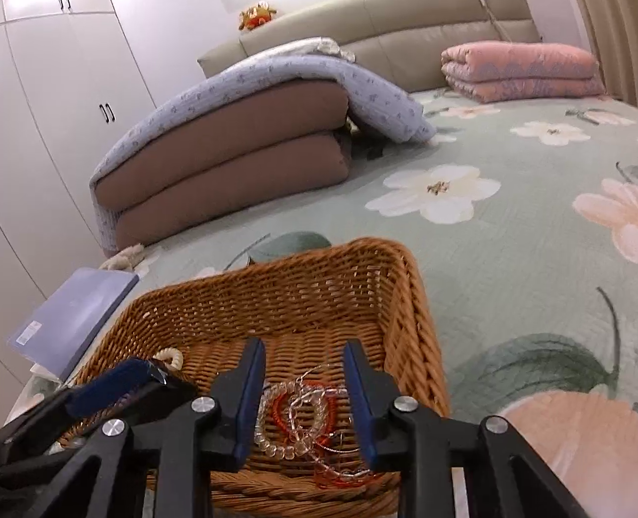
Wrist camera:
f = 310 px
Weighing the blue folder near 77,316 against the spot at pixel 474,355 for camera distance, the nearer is the spot at pixel 474,355.
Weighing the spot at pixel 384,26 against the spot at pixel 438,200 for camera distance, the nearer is the spot at pixel 438,200.
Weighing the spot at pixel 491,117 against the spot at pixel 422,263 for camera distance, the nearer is the spot at pixel 422,263.
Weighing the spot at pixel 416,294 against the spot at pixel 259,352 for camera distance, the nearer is the spot at pixel 259,352.
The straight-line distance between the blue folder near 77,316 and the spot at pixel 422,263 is 54.4 cm.
